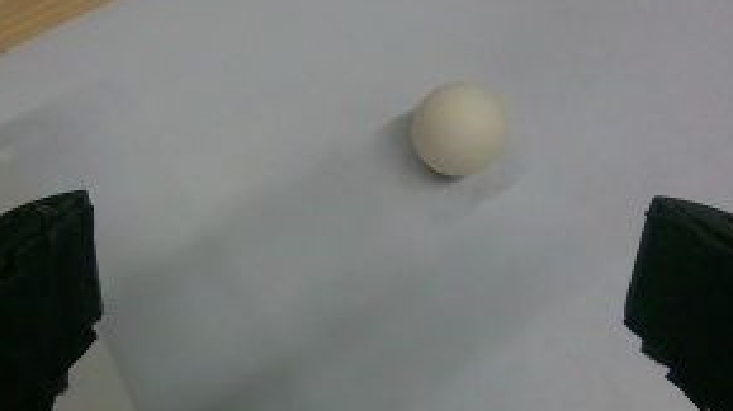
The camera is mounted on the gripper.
**Can the hand, opened 2 cm, get around the plain ball? Yes or no?**
No.

**How far into the scene is the plain ball, counting from the camera (centimeters)? Round it.**
22 cm.

